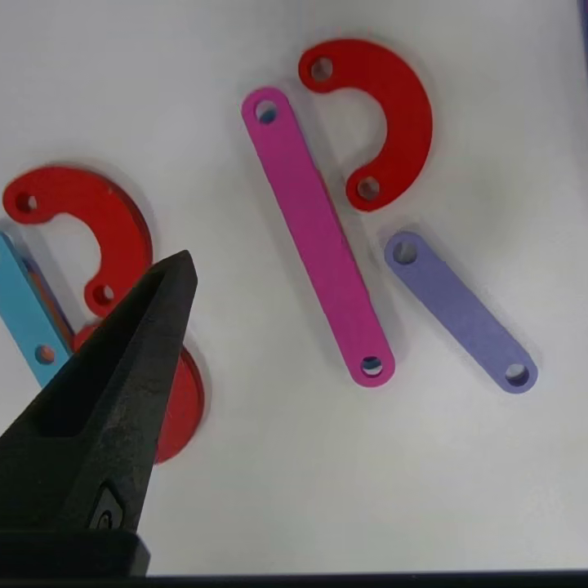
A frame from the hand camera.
Tip to tip, the purple strip at (461,313) measures about 8.8 cm.
Based on the photo, the length of the pink strip at (318,238) is estimated at 13.0 cm.
A straight line from the purple strip at (461,313) to the blue strip at (15,305) would be 19.4 cm long.
Side to side, the width of the purple strip at (461,313) is about 1.9 cm.
The estimated depth of the pink strip at (318,238) from the camera is 21.6 cm.
The real-world width of the pink strip at (318,238) is close to 2.0 cm.
